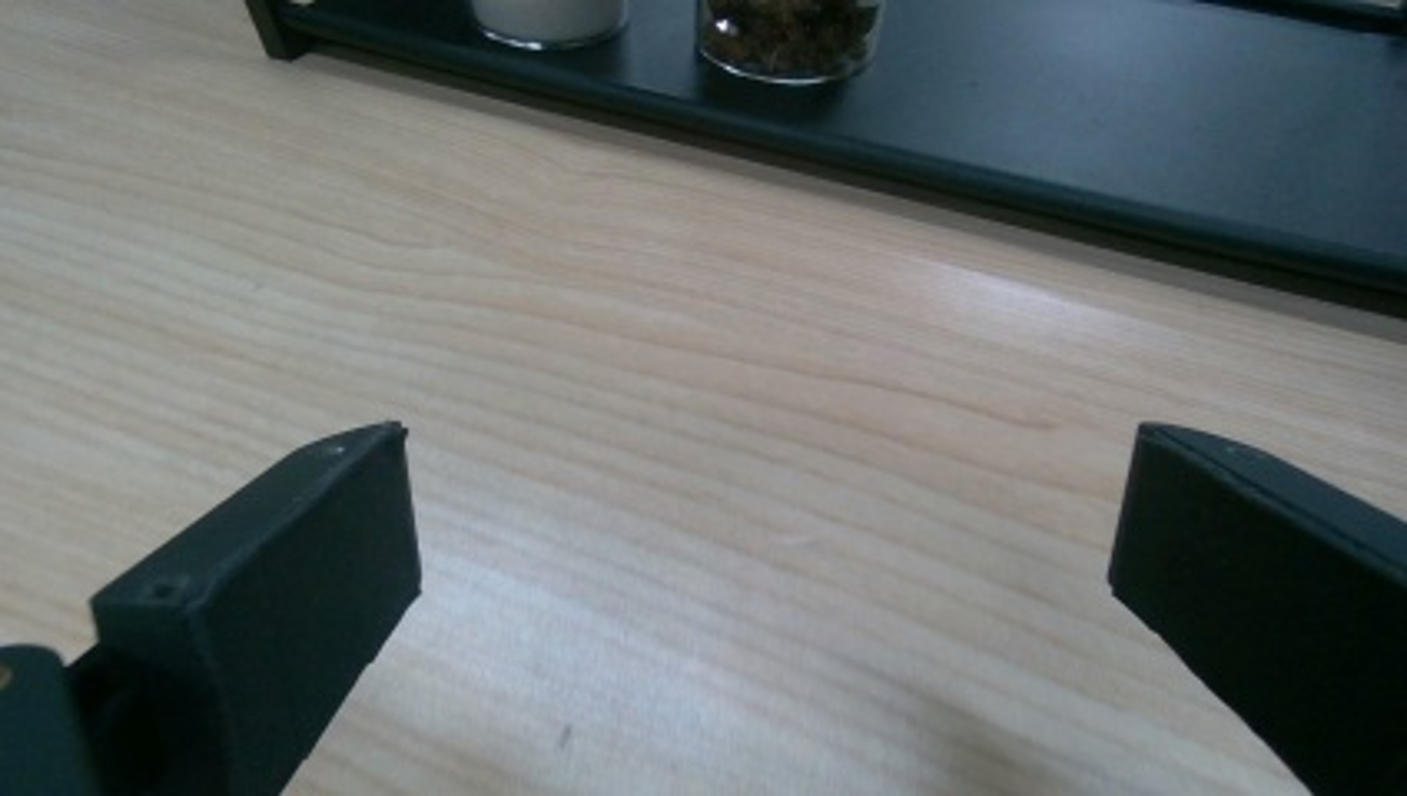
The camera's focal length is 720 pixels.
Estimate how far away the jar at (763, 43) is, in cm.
24.1
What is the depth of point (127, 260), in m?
0.179
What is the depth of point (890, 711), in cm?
11.4
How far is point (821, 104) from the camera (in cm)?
22.8
